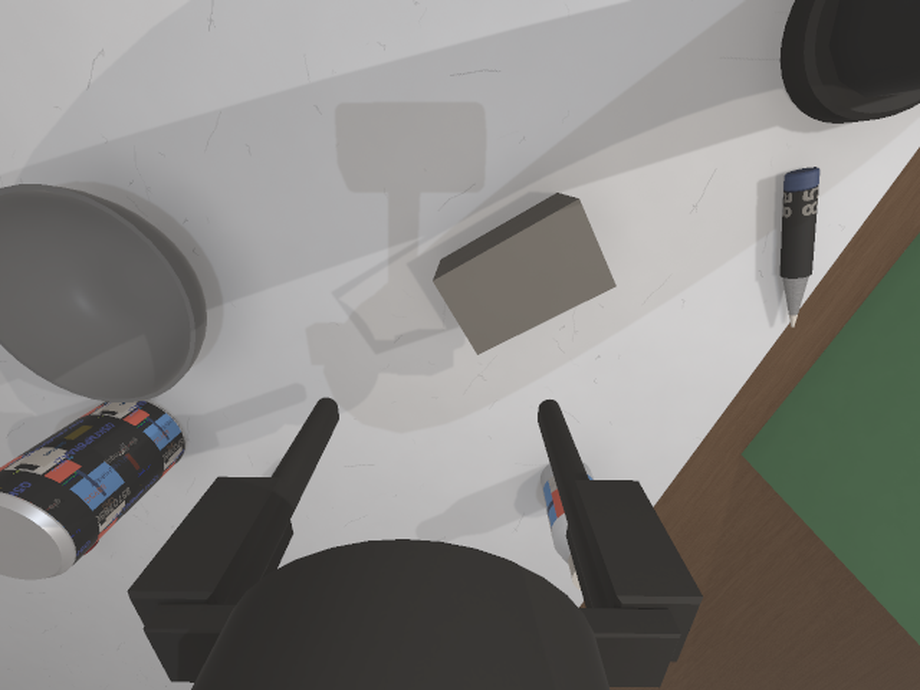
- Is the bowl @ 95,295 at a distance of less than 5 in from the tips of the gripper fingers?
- no
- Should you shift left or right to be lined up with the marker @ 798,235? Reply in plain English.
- Right.
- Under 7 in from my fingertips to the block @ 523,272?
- yes
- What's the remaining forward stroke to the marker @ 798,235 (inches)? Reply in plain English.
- 3.9 in forward.
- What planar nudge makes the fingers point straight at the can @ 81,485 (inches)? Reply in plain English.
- Go 9.1 in to the left and 3.4 in down.
